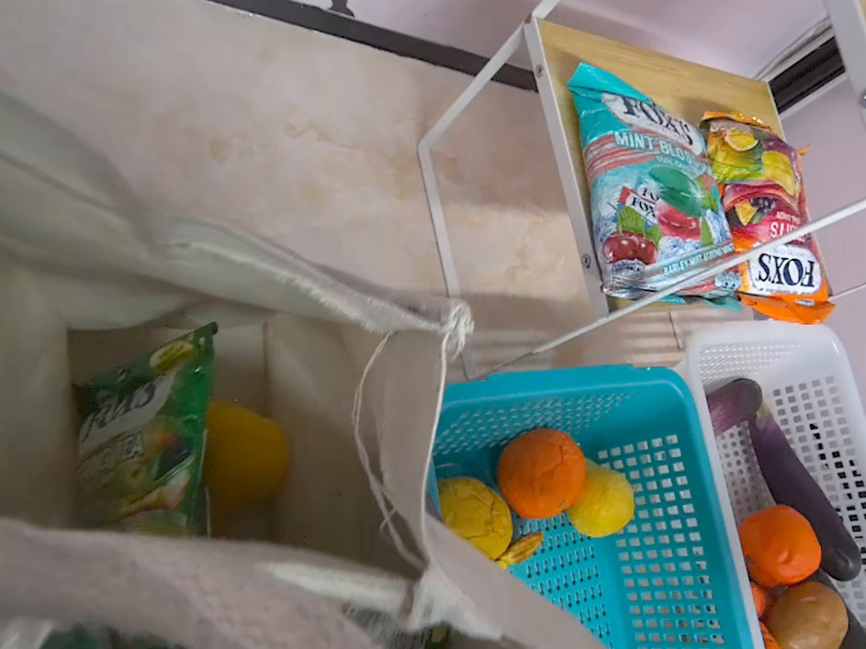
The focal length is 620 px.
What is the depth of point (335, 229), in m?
0.483
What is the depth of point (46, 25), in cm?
40.4
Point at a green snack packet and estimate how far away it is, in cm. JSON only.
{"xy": [138, 406], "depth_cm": 31.5}
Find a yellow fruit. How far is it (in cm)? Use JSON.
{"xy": [602, 509], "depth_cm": 49.7}
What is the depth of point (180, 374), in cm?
30.8
